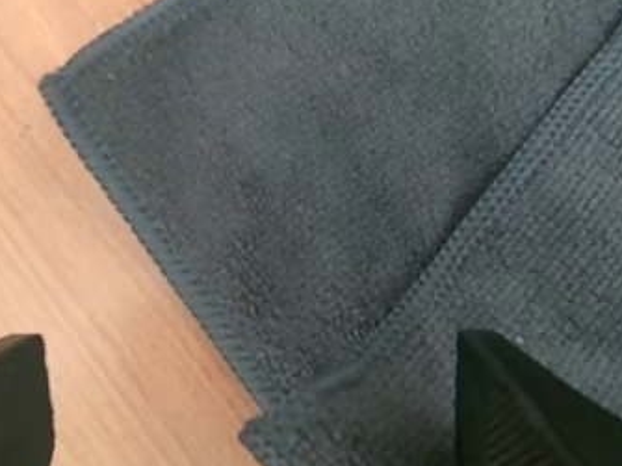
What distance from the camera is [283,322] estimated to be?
0.152 meters

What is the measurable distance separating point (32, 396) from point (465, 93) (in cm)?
10.1

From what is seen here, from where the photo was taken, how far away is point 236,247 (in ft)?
0.499

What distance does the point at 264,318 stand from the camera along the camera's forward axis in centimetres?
15.2

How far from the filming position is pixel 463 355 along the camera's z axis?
0.113 meters

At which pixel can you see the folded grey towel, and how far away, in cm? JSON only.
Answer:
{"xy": [613, 73], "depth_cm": 15.2}

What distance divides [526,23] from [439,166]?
0.037 m

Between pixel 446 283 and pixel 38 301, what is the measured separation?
3.40 inches

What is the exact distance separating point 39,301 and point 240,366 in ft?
0.149

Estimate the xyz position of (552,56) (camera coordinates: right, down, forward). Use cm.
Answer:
(5.2, -3.8, 15.3)

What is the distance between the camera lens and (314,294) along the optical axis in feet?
0.500

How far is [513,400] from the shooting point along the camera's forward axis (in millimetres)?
91

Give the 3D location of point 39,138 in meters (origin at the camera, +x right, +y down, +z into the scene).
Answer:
(-0.059, -0.021, 0.158)

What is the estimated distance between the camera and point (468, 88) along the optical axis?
0.502 ft

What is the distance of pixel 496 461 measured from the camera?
9.7 centimetres
